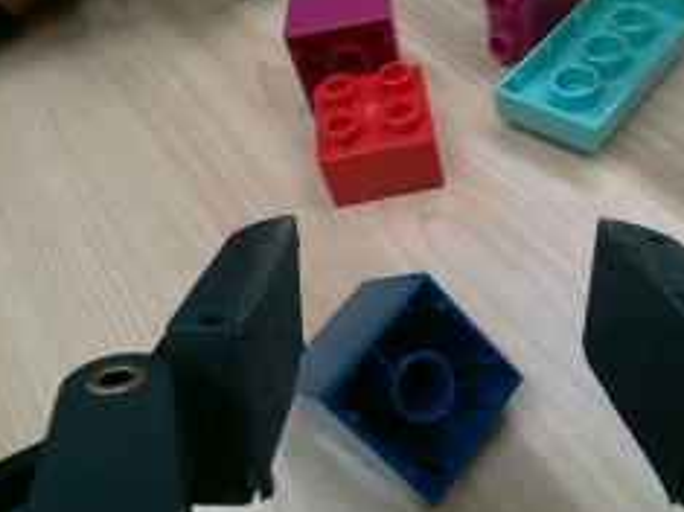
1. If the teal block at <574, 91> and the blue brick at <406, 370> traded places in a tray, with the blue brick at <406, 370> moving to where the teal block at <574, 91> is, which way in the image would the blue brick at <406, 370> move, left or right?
Right.
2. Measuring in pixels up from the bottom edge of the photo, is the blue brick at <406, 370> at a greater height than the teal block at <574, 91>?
No.
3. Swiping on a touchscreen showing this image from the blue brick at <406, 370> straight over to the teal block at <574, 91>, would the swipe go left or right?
Right.
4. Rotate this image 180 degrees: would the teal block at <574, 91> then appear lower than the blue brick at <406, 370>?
Yes.
